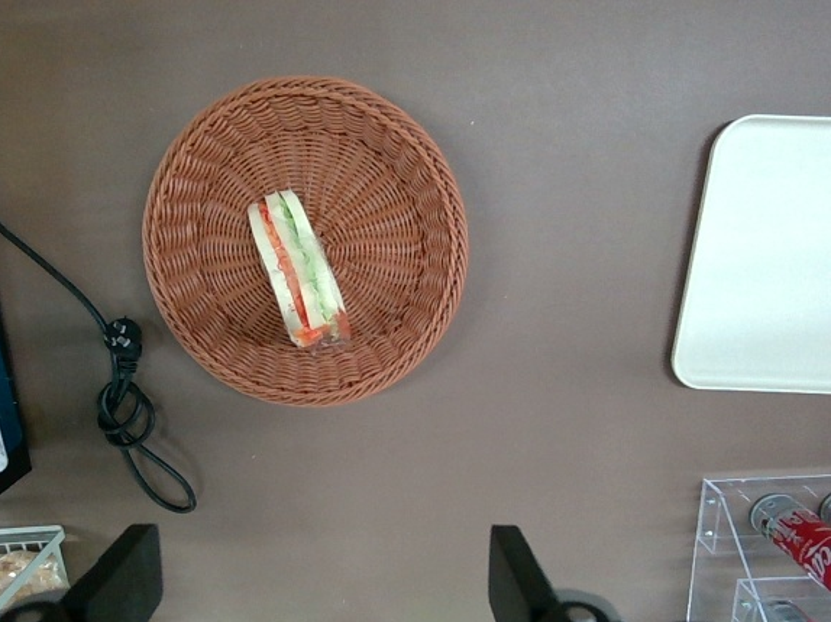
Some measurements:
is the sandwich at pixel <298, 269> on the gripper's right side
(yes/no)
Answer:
no
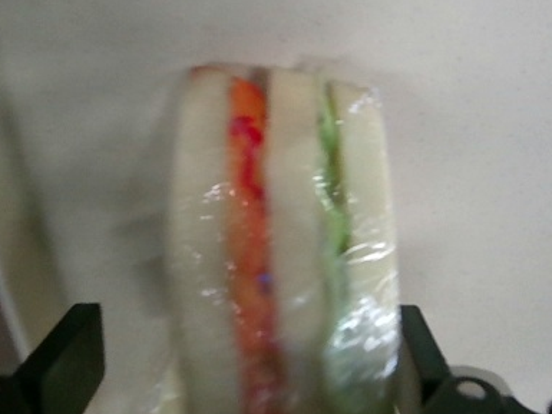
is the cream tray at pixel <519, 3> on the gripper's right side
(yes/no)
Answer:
yes
